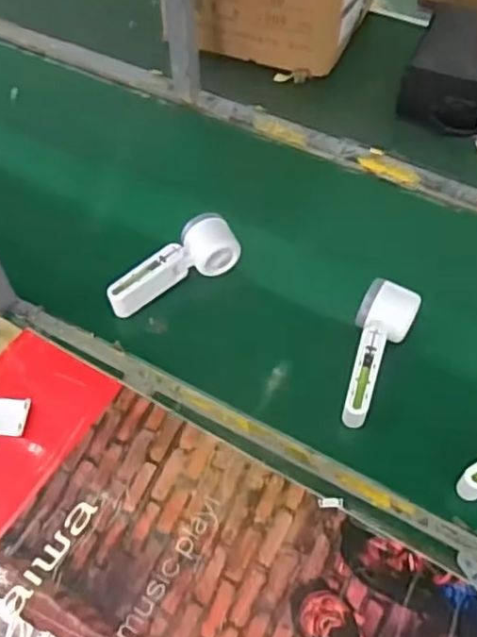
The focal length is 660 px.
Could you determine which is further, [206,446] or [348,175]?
[348,175]

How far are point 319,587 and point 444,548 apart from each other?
0.121 metres

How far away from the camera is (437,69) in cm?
88.6

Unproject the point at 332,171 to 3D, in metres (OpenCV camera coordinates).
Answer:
(0.127, -0.199, 0.915)

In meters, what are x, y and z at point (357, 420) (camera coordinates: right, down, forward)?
(0.120, 0.103, 0.668)

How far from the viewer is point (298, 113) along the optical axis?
3.173 ft

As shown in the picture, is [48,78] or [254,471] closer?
[254,471]

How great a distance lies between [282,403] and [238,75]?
513 mm

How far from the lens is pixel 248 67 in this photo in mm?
1038

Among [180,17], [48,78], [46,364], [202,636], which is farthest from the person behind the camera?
[48,78]

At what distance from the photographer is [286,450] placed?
0.666 meters

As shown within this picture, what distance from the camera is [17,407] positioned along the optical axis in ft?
2.237

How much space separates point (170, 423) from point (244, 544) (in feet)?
0.478

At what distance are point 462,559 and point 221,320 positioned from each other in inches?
15.37

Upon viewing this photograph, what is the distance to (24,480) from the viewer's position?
0.639 meters

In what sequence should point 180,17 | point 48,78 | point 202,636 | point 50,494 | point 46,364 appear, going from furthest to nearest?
point 48,78 → point 180,17 → point 46,364 → point 50,494 → point 202,636

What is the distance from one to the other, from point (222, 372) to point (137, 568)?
0.298 metres

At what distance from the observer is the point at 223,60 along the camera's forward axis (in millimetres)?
1043

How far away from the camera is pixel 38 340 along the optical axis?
738 mm

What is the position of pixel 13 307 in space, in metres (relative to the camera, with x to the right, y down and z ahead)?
(-0.260, -0.013, 0.756)

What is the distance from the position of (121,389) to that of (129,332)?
98mm

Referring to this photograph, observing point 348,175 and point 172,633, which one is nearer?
point 172,633

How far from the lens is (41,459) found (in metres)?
0.652
